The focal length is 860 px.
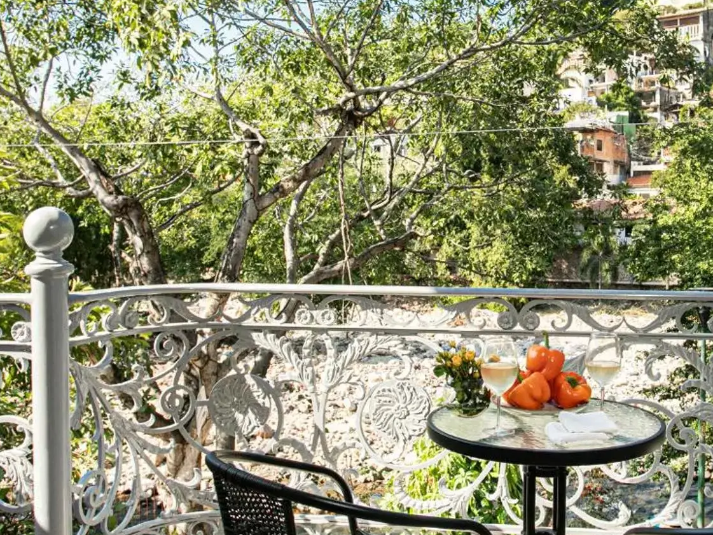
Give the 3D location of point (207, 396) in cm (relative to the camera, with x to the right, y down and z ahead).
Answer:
(-47, 41, 292)

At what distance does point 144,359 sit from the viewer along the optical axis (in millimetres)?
2867

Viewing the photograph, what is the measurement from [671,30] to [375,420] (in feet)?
38.3

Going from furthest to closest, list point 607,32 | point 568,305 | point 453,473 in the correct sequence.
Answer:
1. point 607,32
2. point 453,473
3. point 568,305

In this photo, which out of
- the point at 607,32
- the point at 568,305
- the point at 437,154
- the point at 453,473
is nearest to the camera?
the point at 568,305

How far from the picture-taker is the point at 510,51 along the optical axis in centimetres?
1012

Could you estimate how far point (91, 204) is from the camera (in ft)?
40.5

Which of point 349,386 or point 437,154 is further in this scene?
point 437,154

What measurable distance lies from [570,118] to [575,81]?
569 mm

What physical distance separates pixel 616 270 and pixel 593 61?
3.22 meters

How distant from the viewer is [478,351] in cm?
259

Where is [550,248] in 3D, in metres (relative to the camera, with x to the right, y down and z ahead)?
(2.61, -0.25, 11.32)

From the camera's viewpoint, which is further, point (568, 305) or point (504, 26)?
point (504, 26)

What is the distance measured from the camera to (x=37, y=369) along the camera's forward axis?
92.2 inches

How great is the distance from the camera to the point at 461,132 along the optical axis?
34.9 ft

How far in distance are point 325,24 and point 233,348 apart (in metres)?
6.83

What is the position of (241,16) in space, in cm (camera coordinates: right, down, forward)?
(-114, -254, 884)

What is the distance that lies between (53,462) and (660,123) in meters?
11.5

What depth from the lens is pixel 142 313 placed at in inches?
134

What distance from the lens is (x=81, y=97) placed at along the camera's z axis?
34.3ft

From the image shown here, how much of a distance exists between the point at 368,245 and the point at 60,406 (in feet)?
31.9

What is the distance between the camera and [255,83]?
32.5ft

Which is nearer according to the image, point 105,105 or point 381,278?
point 105,105
